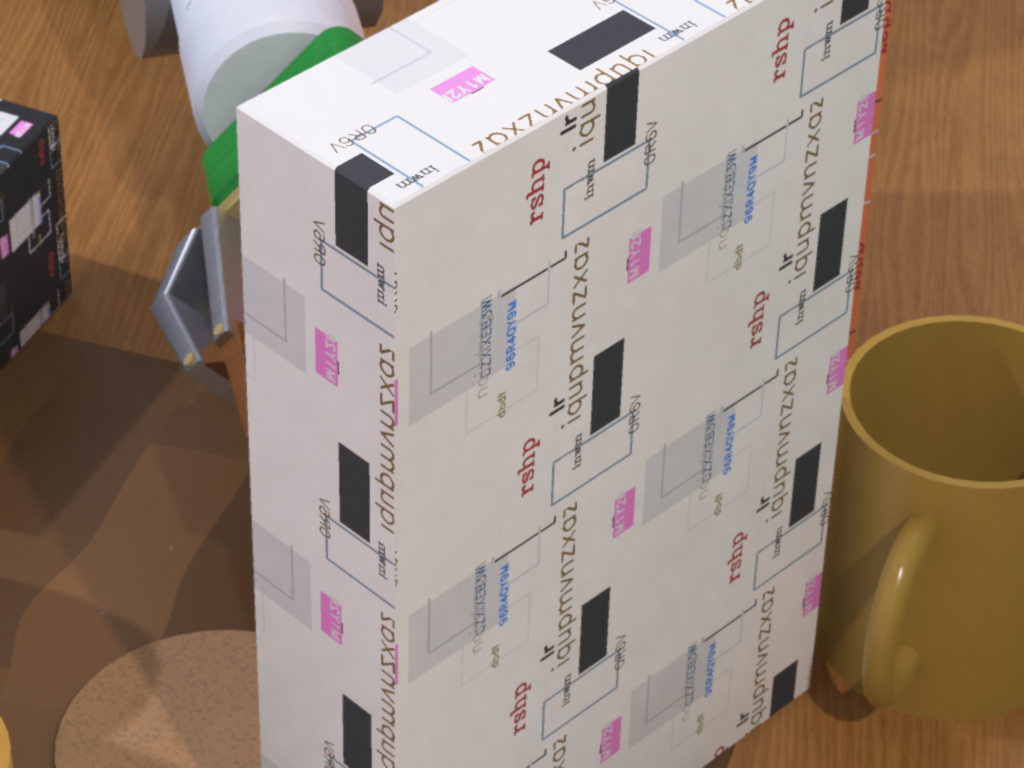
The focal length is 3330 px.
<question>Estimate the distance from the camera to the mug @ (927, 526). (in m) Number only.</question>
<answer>1.01</answer>
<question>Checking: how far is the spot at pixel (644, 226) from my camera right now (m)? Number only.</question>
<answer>0.88</answer>
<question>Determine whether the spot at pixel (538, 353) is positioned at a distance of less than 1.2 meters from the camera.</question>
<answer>yes</answer>
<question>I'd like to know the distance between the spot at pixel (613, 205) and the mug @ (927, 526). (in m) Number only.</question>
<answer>0.20</answer>
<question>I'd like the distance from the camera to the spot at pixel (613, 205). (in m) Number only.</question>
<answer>0.86</answer>
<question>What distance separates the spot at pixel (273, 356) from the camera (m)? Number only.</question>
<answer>0.86</answer>
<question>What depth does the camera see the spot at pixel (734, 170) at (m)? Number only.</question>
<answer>0.90</answer>
